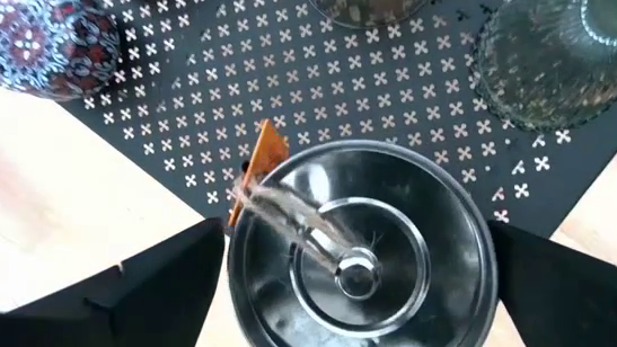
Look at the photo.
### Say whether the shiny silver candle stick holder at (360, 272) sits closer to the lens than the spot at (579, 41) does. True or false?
True.

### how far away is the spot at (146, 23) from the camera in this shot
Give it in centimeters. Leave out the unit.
21.4

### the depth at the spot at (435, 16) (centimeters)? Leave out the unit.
18.0

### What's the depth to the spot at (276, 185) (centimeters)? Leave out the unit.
10.0

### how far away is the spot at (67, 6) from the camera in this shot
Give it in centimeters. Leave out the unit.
17.7

